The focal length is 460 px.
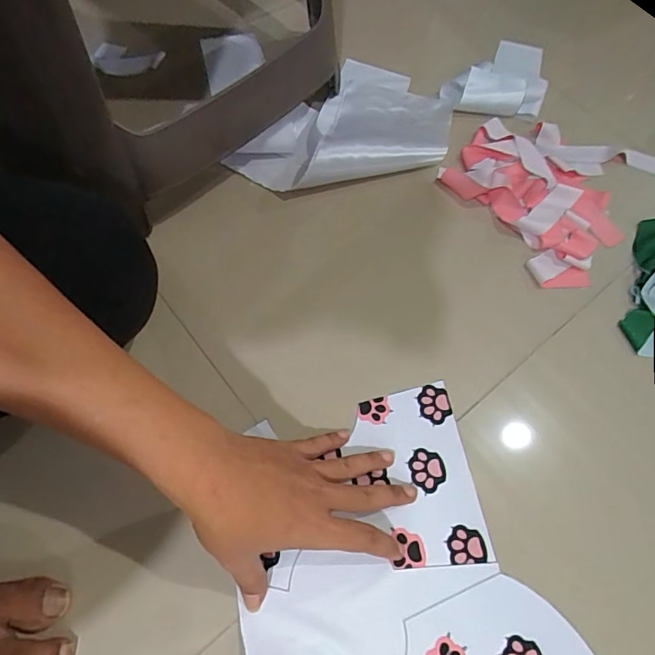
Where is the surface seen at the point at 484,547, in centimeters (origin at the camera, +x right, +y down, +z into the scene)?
(13.3, 18.6, 38.9)

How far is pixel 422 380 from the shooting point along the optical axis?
0.45 meters

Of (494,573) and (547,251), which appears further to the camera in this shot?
(547,251)

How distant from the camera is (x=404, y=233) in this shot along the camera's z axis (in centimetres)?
53.6

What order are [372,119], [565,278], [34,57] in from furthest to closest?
[372,119] → [565,278] → [34,57]

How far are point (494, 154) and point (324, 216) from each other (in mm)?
220

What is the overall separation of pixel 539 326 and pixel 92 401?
0.41 metres

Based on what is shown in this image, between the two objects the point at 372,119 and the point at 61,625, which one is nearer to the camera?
the point at 61,625

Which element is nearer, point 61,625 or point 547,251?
point 61,625

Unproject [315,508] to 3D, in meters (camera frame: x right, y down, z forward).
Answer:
(-0.008, 0.129, 0.329)

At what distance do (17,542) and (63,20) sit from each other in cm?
39.5

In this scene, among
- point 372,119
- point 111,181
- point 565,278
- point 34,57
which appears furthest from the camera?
point 372,119

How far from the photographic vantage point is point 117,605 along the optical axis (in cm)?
35.8

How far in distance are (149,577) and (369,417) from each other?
224 mm

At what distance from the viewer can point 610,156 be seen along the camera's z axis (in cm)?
57.9

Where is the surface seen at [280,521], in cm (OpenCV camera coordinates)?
(-3.1, 12.8, 30.4)

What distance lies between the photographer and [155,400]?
0.28 m

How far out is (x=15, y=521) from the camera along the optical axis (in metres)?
0.38

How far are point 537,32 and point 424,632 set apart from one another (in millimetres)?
1182

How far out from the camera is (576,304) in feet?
1.60

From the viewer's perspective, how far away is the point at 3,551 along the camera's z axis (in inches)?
14.37

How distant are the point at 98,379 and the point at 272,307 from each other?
0.810ft

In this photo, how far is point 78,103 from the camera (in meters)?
0.37
